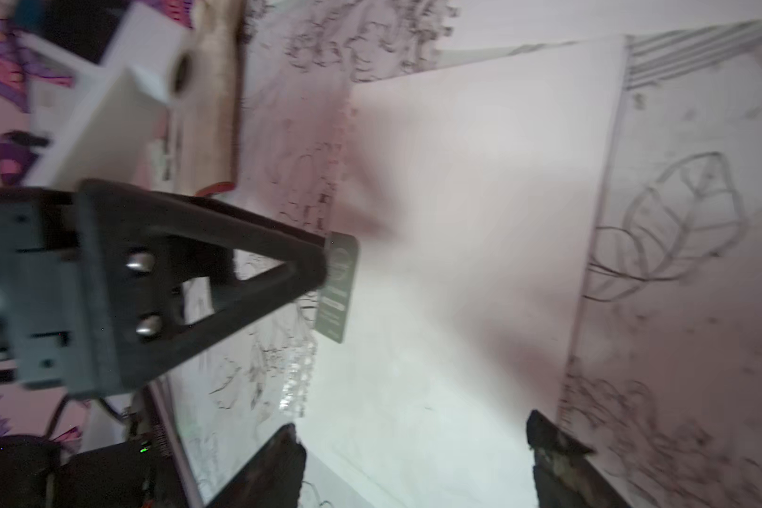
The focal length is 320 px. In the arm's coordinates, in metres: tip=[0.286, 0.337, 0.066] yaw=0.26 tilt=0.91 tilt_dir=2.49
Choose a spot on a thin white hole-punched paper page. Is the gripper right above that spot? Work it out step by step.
Thin white hole-punched paper page: at (477, 146)
Going straight down, the gripper lands at: (493, 412)
Error right in the picture ~ 0.000 m
Error up in the picture ~ 0.114 m
Picture right, in the arm's axes = (cos(yaw), sin(yaw)) = (cos(0.26), sin(0.26)) = (0.966, 0.257)
Picture up, in the arm's axes = (-sin(yaw), cos(yaw)) = (-0.257, 0.966)
Move = error right * picture right + error up * picture up = 0.000 * (0.966, 0.257) + 0.114 * (-0.257, 0.966) = (-0.029, 0.110) m
Target = tip + move = (0.286, 0.337) + (-0.029, 0.110) = (0.257, 0.447) m
Length of the move = sqrt((-0.029)**2 + 0.110**2) = 0.114 m
Lined up (within 0.02 m)? 0.114 >= 0.02, so no
